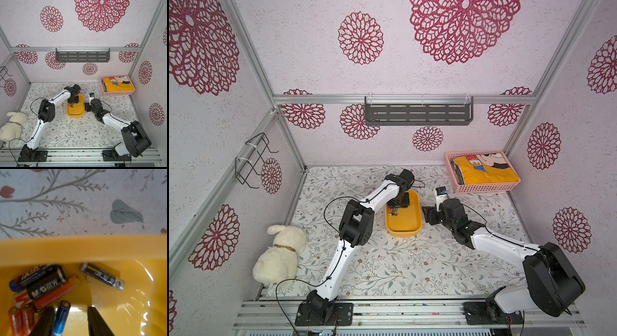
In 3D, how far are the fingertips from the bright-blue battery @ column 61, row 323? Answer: Roughly 1.4 cm
